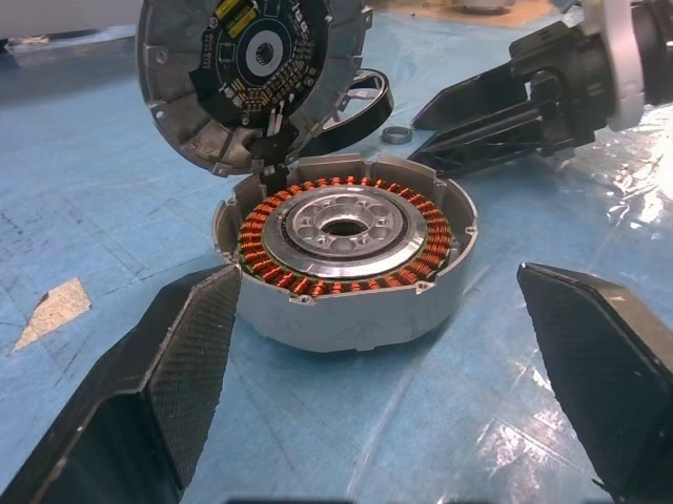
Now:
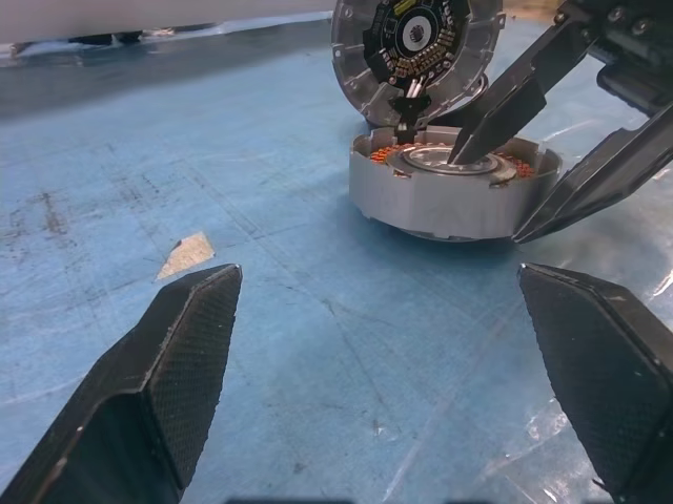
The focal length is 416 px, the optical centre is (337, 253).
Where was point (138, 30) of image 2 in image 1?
[4, 39]
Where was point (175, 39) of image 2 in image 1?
[50, 47]
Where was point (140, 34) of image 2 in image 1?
[6, 42]
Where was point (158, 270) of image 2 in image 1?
[16, 337]
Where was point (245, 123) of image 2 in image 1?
[132, 142]
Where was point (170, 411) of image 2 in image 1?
on the gripper
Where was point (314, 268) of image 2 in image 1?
hidden
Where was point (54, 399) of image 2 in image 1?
out of view
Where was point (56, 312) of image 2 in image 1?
out of view
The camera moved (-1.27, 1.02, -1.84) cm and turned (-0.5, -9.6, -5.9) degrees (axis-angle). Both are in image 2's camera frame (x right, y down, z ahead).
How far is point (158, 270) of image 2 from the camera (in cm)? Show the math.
In image 1: (16, 337)
Lens distortion: too large to triangulate
Depth ≈ 18.6 cm
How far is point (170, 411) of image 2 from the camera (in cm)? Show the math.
In image 1: it moves with the camera, so can't triangulate
Depth ≈ 6.5 cm
